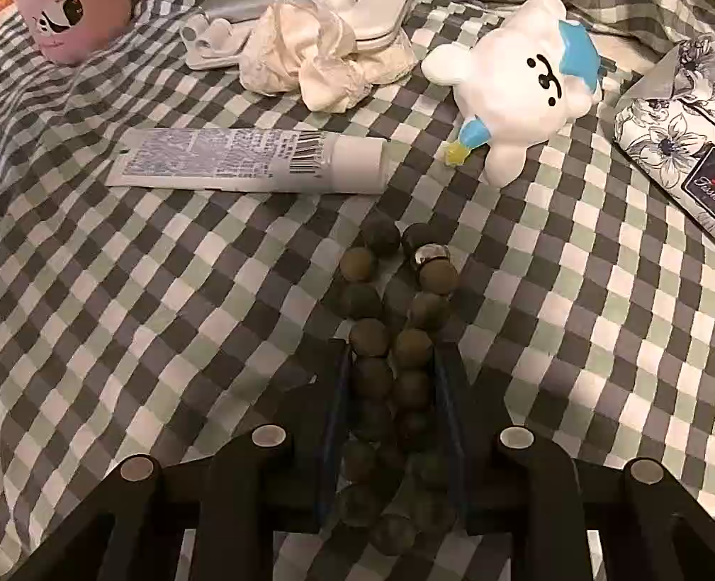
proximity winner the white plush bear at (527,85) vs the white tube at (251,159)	The white plush bear.
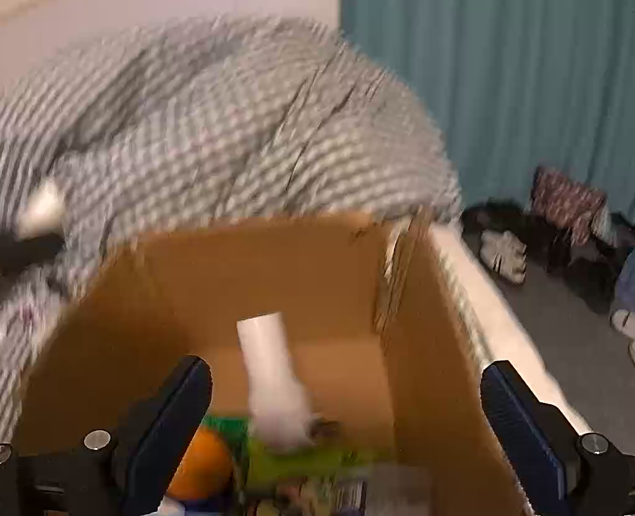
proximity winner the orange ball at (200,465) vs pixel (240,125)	The orange ball at (200,465).
